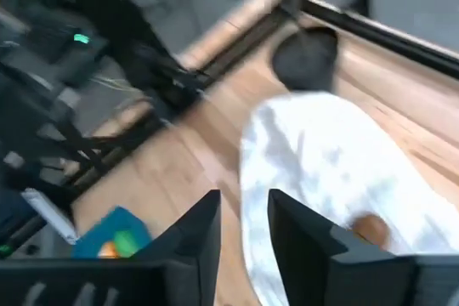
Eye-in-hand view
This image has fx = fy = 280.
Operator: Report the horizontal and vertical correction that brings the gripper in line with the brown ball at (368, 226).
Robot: right: 0.168 metres / down: 0.145 metres
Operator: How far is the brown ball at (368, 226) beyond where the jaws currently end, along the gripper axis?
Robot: 0.185 metres
